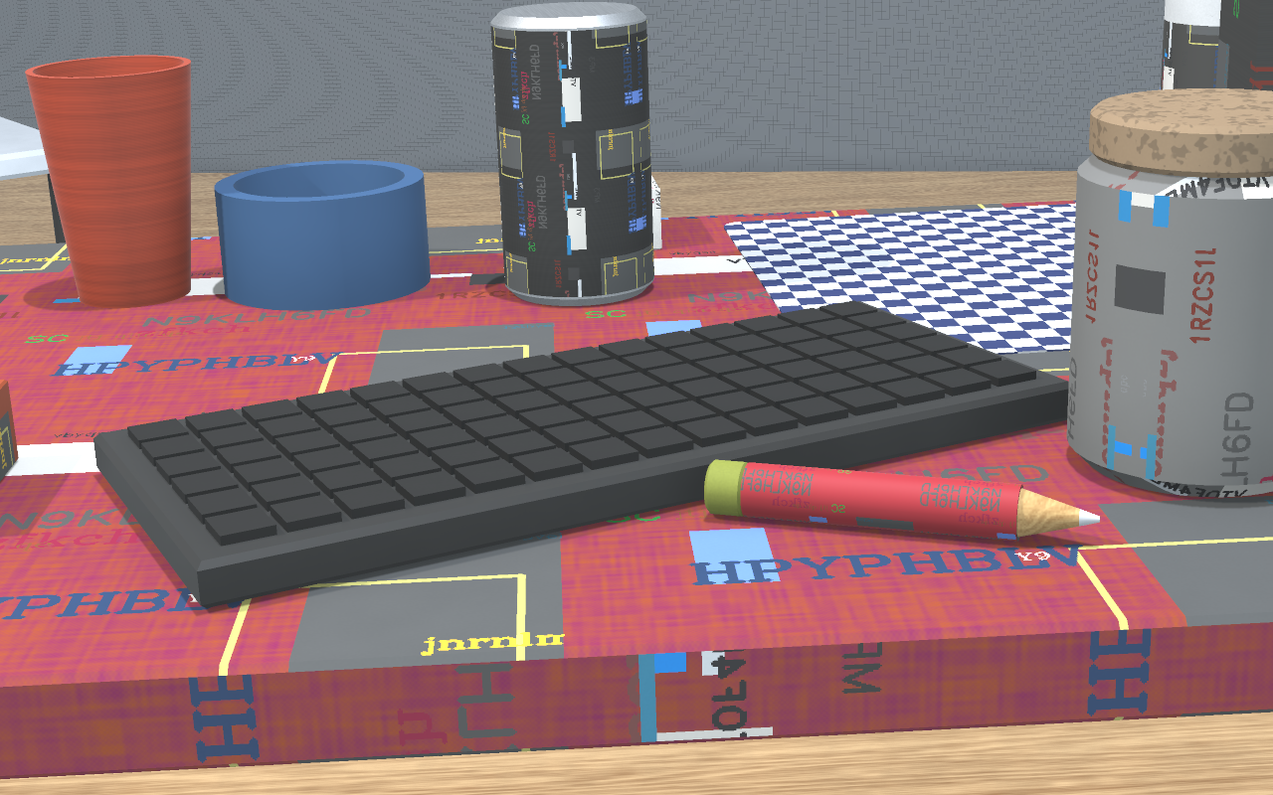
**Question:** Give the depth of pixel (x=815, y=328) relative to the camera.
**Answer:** Estimated at 27.6 inches.

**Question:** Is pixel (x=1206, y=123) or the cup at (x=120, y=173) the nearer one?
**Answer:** Pretty sure it's pixel (x=1206, y=123).

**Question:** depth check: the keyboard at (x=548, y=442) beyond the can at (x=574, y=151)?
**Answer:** No

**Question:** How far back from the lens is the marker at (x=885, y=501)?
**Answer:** Somewhere near 21.6 inches.

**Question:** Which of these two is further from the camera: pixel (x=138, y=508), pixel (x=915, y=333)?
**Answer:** It's pixel (x=915, y=333).

